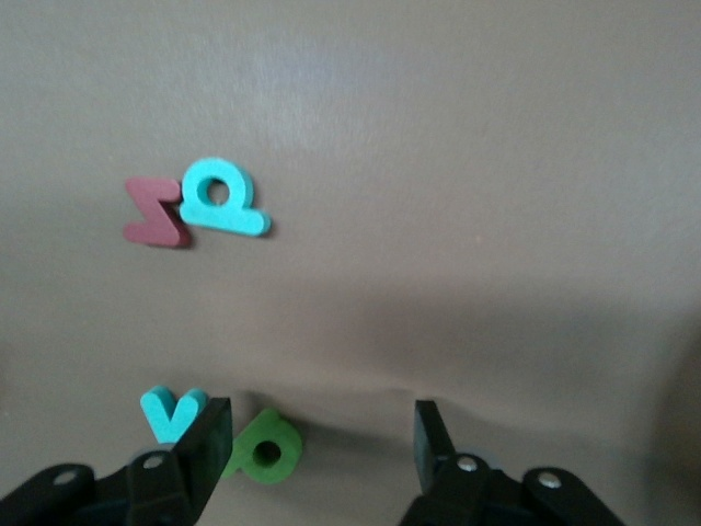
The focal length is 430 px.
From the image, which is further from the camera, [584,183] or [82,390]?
[82,390]

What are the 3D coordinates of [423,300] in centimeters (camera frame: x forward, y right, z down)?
(15.6, 2.6, 1.3)

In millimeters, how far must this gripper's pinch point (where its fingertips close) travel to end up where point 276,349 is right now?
33

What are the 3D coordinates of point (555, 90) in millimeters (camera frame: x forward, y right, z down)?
(143, 69, -59)

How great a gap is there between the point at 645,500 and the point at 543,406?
5.2 cm

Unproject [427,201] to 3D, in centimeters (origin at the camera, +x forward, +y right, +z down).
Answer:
(15.2, 2.7, -2.3)

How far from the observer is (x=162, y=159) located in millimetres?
159

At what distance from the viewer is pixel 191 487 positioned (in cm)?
11.8

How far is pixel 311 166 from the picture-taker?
0.15 metres

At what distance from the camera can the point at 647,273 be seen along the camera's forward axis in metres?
0.15

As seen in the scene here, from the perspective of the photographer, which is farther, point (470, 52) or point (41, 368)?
point (41, 368)

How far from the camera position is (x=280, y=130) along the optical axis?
0.15 metres

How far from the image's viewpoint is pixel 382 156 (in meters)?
0.15

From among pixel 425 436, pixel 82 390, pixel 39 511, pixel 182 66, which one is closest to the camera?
pixel 39 511

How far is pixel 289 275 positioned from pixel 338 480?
3.32 inches

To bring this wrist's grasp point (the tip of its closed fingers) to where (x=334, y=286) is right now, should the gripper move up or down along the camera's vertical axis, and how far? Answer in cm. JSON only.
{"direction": "up", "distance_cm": 5.2}

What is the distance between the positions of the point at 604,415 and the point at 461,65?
0.14m

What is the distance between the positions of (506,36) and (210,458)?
17.0 cm

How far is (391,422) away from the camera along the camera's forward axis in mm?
163

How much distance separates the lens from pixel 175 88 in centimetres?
15.5

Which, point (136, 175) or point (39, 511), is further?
point (136, 175)

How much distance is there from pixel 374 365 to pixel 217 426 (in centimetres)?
5.9

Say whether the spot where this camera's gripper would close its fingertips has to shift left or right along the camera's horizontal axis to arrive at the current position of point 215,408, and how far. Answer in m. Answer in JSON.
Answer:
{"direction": "left", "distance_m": 0.036}

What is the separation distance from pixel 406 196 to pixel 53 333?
153 mm

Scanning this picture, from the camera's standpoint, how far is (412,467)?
0.539 feet

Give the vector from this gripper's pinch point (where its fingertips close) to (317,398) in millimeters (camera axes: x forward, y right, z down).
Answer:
(1, -3, -8)

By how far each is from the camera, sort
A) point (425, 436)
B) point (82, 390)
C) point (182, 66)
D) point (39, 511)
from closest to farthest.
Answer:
point (39, 511), point (425, 436), point (182, 66), point (82, 390)
